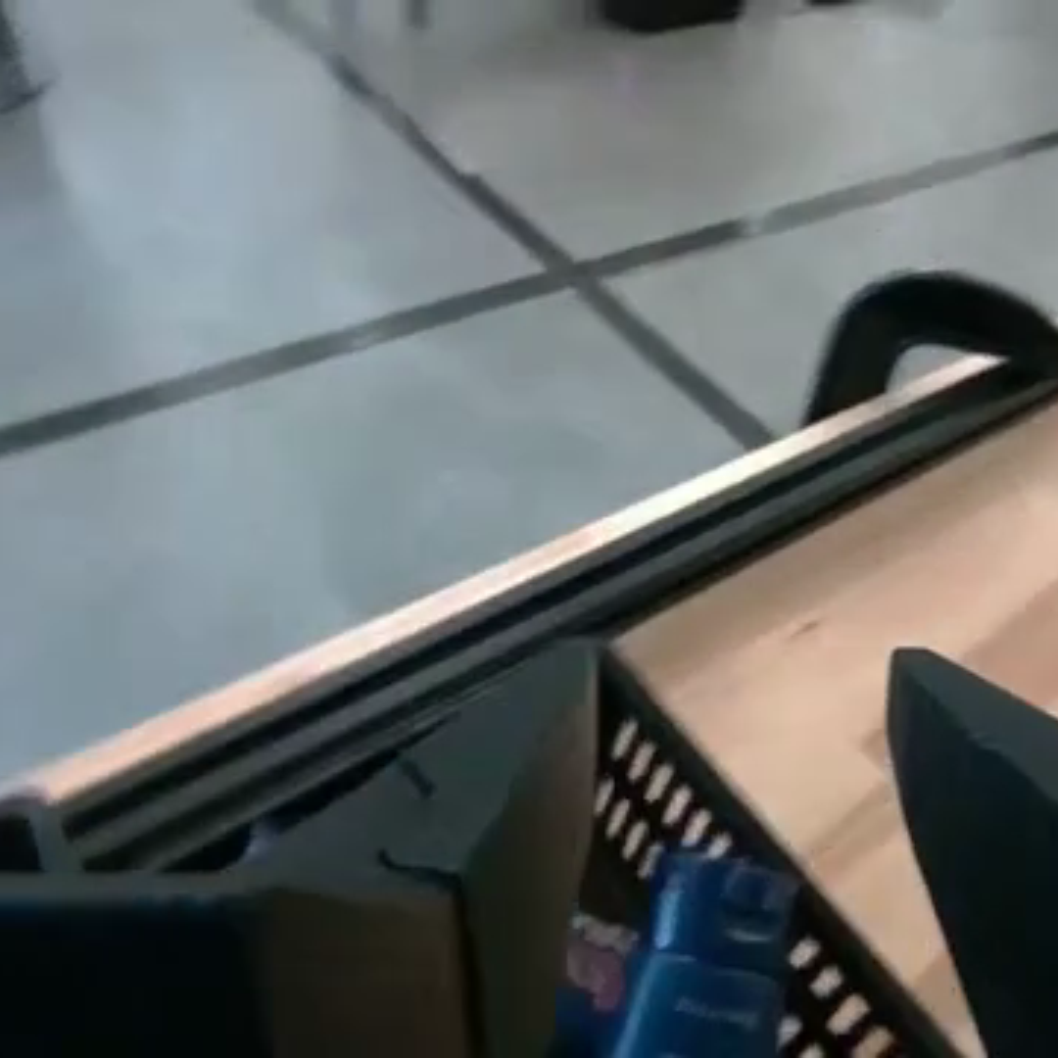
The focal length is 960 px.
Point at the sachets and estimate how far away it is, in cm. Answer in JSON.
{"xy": [695, 956], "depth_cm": 16.8}
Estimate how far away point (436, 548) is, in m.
1.406
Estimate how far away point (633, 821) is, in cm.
22.9
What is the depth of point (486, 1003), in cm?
6.4
